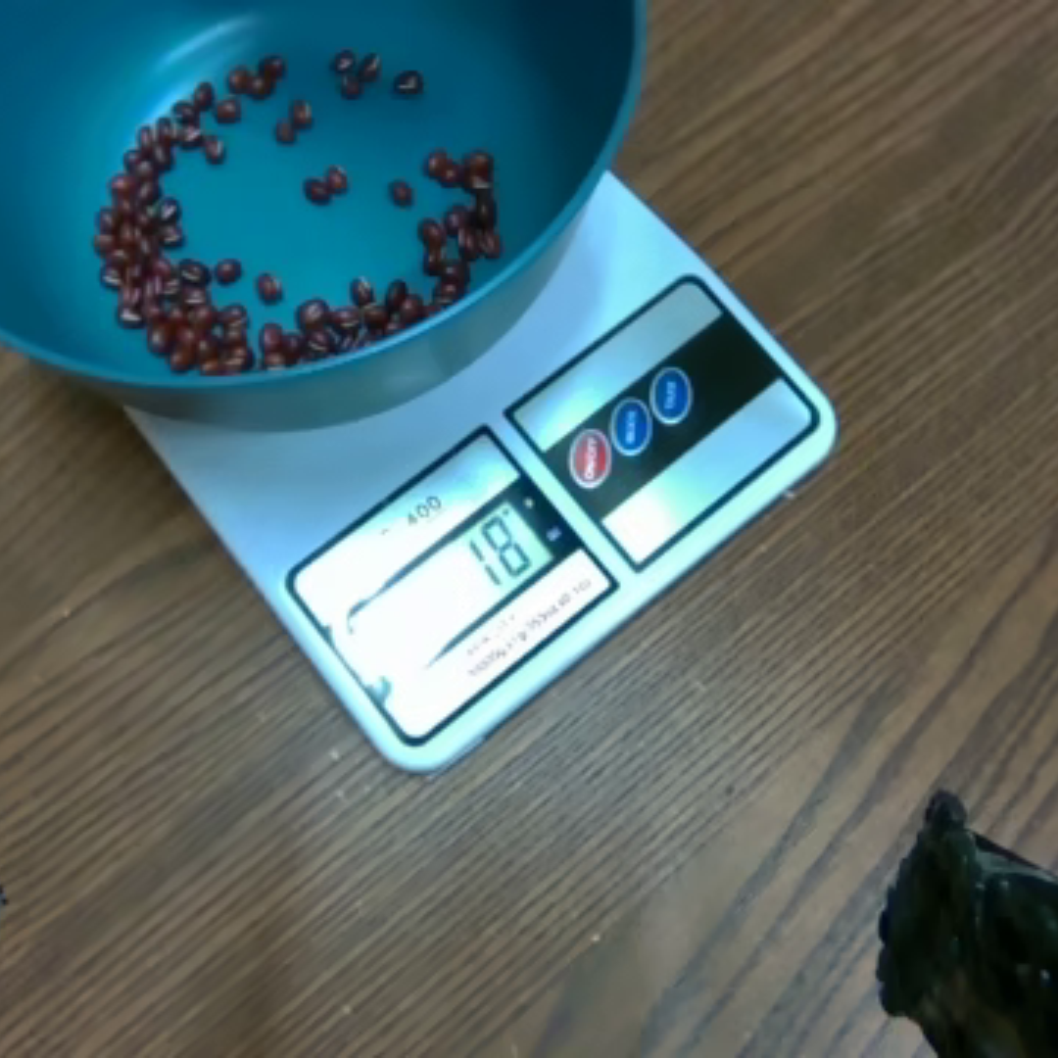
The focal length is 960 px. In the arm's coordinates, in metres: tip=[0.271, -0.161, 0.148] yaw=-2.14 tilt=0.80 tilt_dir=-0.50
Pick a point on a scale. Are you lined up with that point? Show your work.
Scale: at (456, 530)
Spot straight below the gripper: (490, 868)
Error right in the picture ≈ -0.007 m
Error up in the picture ≈ 0.083 m
Picture right, in the arm's axes = (cos(yaw), sin(yaw)) = (cos(-2.14), sin(-2.14)) = (-0.539, -0.842)
Picture up, in the arm's axes = (-sin(yaw), cos(yaw)) = (0.842, -0.539)
Move = error right × picture right + error up × picture up = -0.007 × (-0.539, -0.842) + 0.083 × (0.842, -0.539) = (0.074, -0.039) m
New position = tip + move = (0.271, -0.161) + (0.074, -0.039) = (0.345, -0.200) m
Distance to move = √(0.074² + (-0.039)²) = 0.084 m
Lined up (within 0.02 m)? 0.084 ≥ 0.02, so no
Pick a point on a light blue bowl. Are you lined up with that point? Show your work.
Light blue bowl: at (13, 86)
Spot straight below the gripper: (490, 868)
Error right in the picture ≈ -0.117 m
Error up in the picture ≈ 0.185 m
Picture right, in the arm's axes = (cos(yaw), sin(yaw)) = (cos(-2.14), sin(-2.14)) = (-0.539, -0.842)
Picture up, in the arm's axes = (-sin(yaw), cos(yaw)) = (0.842, -0.539)
Move = error right × picture right + error up × picture up = -0.117 × (-0.539, -0.842) + 0.185 × (0.842, -0.539) = (0.219, -0.001) m
New position = tip + move = (0.271, -0.161) + (0.219, -0.001) = (0.490, -0.162) m
Distance to move = √(0.219² + (-0.001)²) = 0.219 m
Lined up (within 0.02 m)? 0.219 ≥ 0.02, so no
